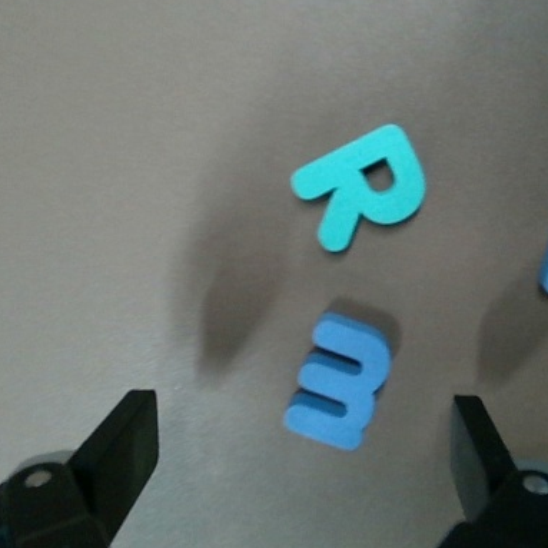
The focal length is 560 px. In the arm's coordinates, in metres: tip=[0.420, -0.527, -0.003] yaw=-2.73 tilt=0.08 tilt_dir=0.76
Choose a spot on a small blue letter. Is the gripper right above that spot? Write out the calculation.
Small blue letter: pixel (336, 173)
Spot straight below the gripper: (304, 426)
Gap right in the picture ≈ 0.012 m
Gap up in the picture ≈ 0.075 m
Picture right, in the arm's axes = (cos(yaw), sin(yaw)) = (cos(-2.73), sin(-2.73)) = (-0.916, -0.400)
Picture up, in the arm's axes = (-sin(yaw), cos(yaw)) = (0.400, -0.916)
Move = gap right × picture right + gap up × picture up = 0.012 × (-0.916, -0.400) + 0.075 × (0.400, -0.916) = (0.019, -0.073) m
Goal = tip + move = (0.420, -0.527) + (0.019, -0.073) = (0.439, -0.600) m
Length of the move = √(0.019² + (-0.073)²) = 0.075 m
Lined up (within 0.02 m)? 0.075 ≥ 0.02, so no
